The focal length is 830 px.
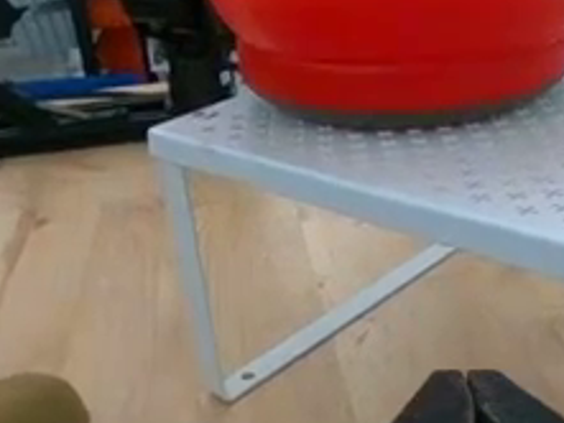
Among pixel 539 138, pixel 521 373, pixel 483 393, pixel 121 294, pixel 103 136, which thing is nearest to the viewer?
pixel 483 393

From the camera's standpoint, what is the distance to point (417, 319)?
0.438 metres

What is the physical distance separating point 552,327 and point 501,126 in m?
0.162

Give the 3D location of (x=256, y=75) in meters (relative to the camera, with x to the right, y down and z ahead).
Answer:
(-0.008, -0.051, 0.318)

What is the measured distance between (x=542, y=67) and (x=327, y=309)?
214 mm

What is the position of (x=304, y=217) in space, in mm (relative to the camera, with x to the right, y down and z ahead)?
(18, 5, 575)

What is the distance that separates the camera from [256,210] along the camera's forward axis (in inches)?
23.35

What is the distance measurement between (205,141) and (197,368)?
0.151 m

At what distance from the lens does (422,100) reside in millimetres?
283

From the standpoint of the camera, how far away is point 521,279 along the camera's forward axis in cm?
46.4

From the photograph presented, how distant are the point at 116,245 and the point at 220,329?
5.51 inches

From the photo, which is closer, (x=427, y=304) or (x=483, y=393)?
(x=483, y=393)

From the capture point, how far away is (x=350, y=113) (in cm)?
29.5

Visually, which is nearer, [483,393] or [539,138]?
[483,393]

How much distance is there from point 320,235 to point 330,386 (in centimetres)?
16.6

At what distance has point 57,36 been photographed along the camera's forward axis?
9.384ft

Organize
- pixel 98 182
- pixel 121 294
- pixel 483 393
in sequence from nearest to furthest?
1. pixel 483 393
2. pixel 121 294
3. pixel 98 182

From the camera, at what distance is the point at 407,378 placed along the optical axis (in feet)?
1.286

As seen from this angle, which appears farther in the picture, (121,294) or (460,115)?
(121,294)

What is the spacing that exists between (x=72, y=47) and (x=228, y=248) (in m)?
2.475

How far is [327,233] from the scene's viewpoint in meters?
0.550

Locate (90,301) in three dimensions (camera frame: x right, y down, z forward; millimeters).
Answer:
(-110, 54, 500)

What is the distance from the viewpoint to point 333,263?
508 millimetres
